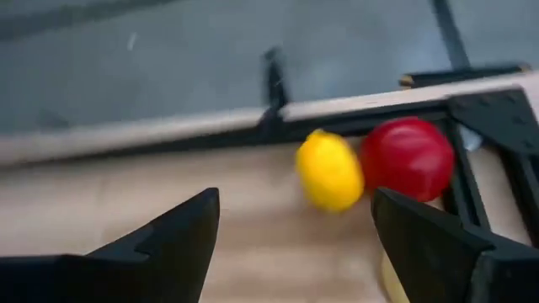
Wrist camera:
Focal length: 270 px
If this image were split down the middle into two tiles, which tile would lack the red fruit near (408, 158), left or right?

left

Nudging the red fruit near (408, 158) sideways with fingers on its right side in the camera's view: toward the gripper or away from the gripper?

toward the gripper

